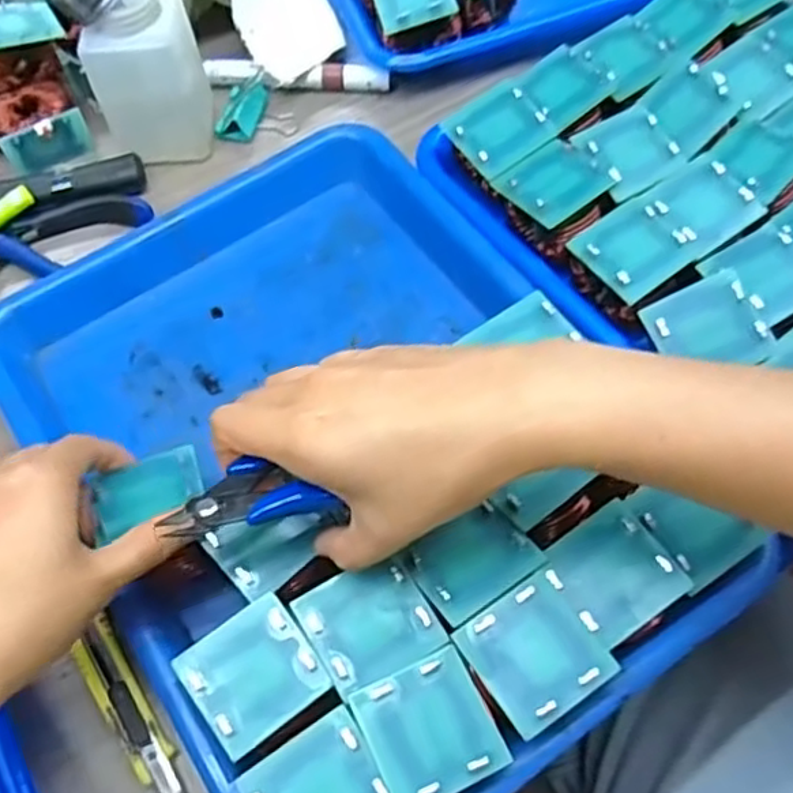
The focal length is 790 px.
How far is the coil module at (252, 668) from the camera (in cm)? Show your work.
Edge pixels: (199, 711), (306, 635)
Actual size ≈ 5.0 cm
Size in the image = √((306 - 199)² + (711 - 635)²) = 131 px
Distance = focal length · actual size / size in the image = 790 · 5.0 / 131 = 30.2 cm
